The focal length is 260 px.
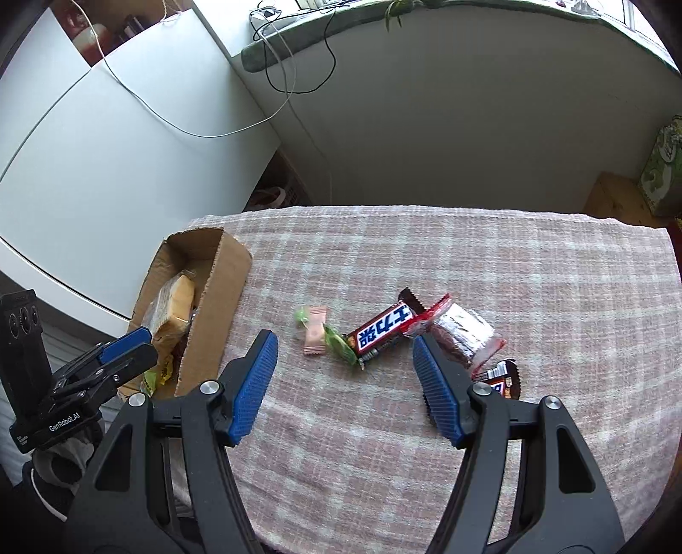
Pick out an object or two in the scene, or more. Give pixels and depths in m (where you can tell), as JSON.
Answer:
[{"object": "clear-wrapped dark snack", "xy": [462, 336]}, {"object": "cardboard box", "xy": [232, 272], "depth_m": 0.293}, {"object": "checked pink cloth", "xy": [426, 255], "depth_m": 0.252}, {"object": "green candy", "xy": [338, 345], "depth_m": 0.227}, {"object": "pink candy", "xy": [315, 335], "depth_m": 0.249}, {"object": "bagged bread loaf", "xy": [174, 308], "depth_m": 0.258}]

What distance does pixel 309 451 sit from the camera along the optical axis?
198mm

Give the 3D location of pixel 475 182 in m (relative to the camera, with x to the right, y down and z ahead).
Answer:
(0.371, -0.241, 0.637)

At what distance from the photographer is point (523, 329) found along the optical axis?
0.610 feet

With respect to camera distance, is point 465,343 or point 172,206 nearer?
point 465,343

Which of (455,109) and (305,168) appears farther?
(305,168)

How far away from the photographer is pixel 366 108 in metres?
0.54

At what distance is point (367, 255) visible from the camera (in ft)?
0.91

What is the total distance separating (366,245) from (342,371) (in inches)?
5.26

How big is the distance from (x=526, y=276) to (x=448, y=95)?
17.93 inches

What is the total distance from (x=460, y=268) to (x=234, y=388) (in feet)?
0.72

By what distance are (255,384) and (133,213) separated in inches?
17.93

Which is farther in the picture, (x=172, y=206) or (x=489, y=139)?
(x=489, y=139)

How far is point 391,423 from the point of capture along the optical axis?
0.19 metres

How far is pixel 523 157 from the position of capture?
508mm

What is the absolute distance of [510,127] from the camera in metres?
0.45

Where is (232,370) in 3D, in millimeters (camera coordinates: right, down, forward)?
(-40, 37, 85)

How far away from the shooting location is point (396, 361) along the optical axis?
0.22 m
